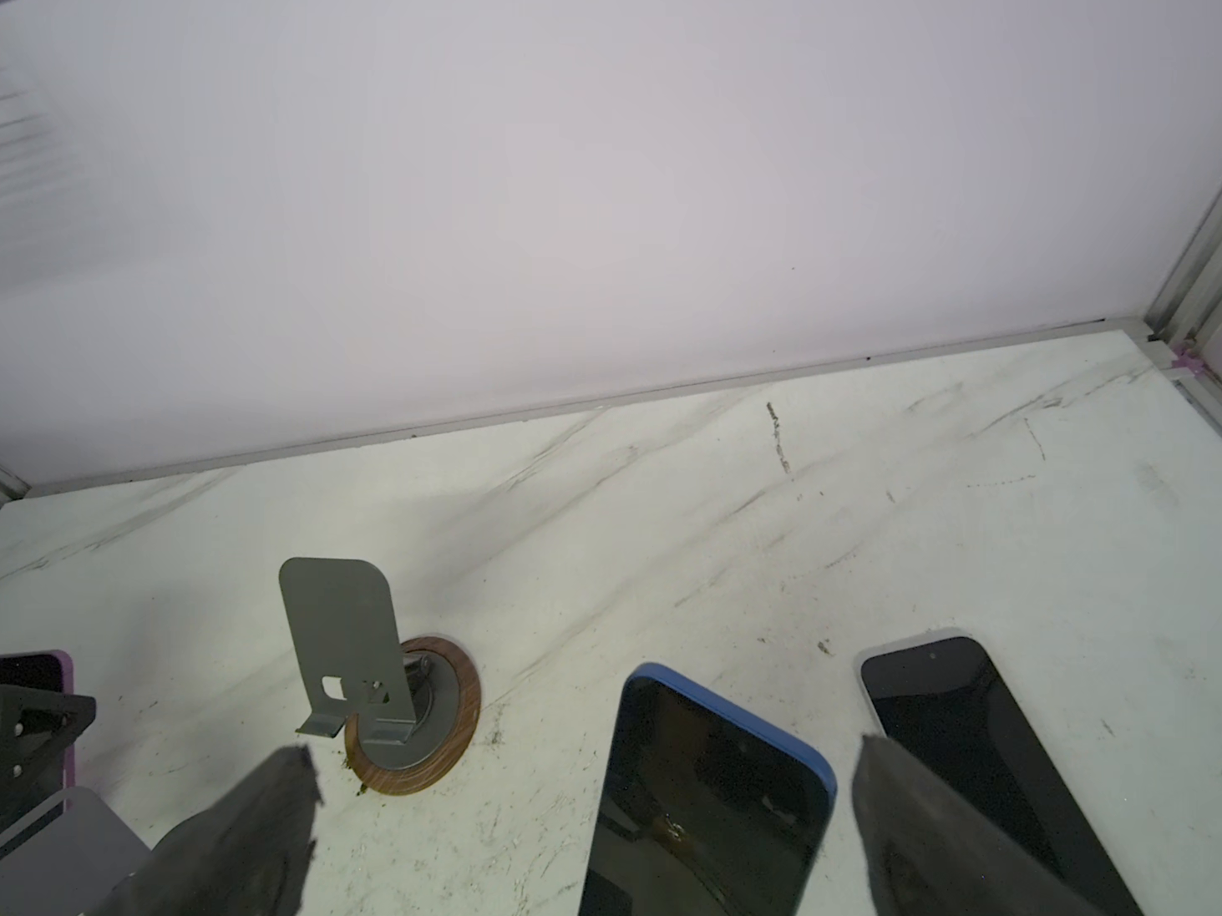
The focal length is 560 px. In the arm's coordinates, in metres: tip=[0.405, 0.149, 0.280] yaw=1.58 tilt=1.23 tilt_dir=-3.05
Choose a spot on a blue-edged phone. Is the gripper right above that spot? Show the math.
Blue-edged phone: pixel (716, 807)
Where the gripper would land: (680, 904)
Offset right in the picture ≈ 0.018 m
Offset up in the picture ≈ 0.020 m
Picture right, in the arm's axes = (cos(yaw), sin(yaw)) = (cos(1.58), sin(1.58)) = (-0.009, 1.000)
Picture up, in the arm's axes = (-sin(yaw), cos(yaw)) = (-1.000, -0.009)
Move = offset right × picture right + offset up × picture up = 0.018 × (-0.009, 1.000) + 0.020 × (-1.000, -0.009) = (-0.020, 0.018) m
Target = tip + move = (0.405, 0.149) + (-0.020, 0.018) = (0.385, 0.167) m
Distance to move = √((-0.020)² + 0.018²) = 0.027 m
Lined up (within 0.02 m)? 0.027 ≥ 0.02, so no
